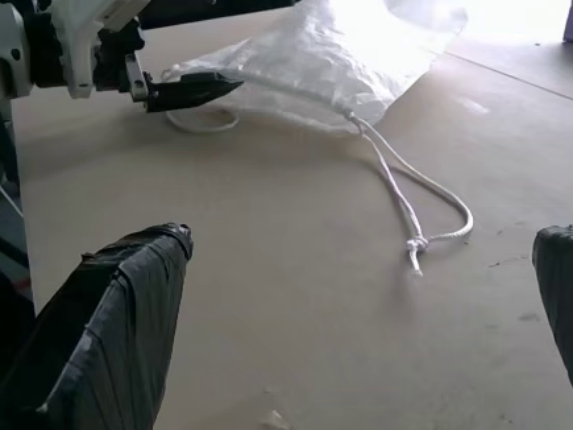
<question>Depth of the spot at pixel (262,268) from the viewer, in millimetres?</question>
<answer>approx. 239 millimetres</answer>
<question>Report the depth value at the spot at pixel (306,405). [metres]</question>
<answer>approx. 0.178 metres</answer>
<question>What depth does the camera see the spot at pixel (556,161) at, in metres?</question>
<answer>approx. 0.296 metres</answer>
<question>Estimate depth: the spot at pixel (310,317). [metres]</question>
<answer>approx. 0.212 metres</answer>
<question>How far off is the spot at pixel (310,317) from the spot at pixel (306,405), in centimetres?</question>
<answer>approx. 4.1 centimetres</answer>
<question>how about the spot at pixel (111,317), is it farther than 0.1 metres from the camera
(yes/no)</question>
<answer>no</answer>
